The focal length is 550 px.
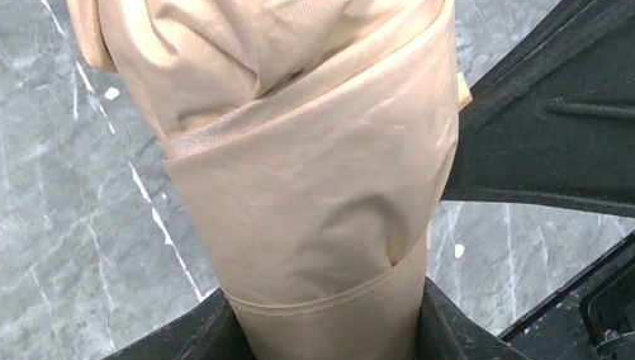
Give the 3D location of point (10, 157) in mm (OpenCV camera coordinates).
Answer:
(-153, -10, 288)

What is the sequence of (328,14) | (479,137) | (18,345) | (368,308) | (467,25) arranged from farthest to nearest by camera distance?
1. (467,25)
2. (18,345)
3. (479,137)
4. (368,308)
5. (328,14)

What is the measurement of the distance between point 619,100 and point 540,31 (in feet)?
0.080

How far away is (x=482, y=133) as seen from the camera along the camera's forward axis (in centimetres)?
12.3

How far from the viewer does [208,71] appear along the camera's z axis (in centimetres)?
7.6

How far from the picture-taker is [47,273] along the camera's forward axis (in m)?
0.288

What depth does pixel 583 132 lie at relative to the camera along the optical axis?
0.120 metres

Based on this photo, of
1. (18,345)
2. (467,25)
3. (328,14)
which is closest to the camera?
(328,14)

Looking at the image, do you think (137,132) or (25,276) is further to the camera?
(137,132)

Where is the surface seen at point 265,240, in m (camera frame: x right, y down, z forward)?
(-0.008, 0.010, 0.090)

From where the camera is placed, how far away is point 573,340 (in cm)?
41.6

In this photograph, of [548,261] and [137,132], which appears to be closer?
[137,132]

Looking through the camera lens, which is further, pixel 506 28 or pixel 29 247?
pixel 506 28

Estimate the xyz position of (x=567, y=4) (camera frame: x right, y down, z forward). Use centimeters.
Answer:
(5.8, -4.1, 12.5)

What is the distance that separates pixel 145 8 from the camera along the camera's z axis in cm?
7.5

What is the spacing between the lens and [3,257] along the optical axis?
11.09 inches

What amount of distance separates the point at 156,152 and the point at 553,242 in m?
0.302

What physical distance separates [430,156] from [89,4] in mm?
55

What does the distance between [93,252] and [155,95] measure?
242 mm

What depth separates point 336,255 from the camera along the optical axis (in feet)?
0.305

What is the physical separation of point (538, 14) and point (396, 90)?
404 millimetres

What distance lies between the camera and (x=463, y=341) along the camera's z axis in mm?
92

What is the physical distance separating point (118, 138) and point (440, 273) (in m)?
0.224
